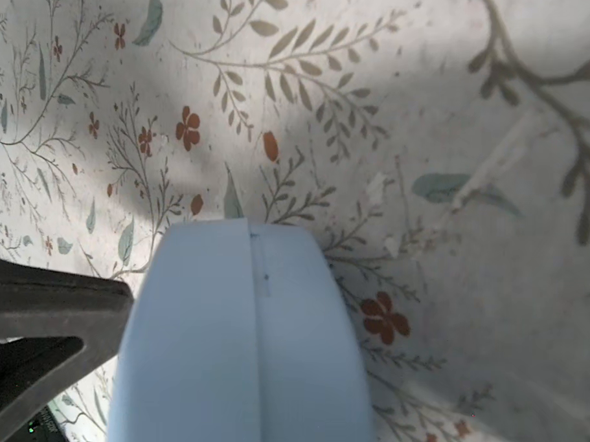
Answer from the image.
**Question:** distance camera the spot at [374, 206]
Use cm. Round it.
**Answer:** 13

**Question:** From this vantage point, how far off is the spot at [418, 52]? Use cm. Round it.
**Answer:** 11

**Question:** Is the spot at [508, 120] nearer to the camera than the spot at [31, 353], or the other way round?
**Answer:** spot at [508, 120]

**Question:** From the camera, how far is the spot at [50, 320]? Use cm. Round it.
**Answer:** 12

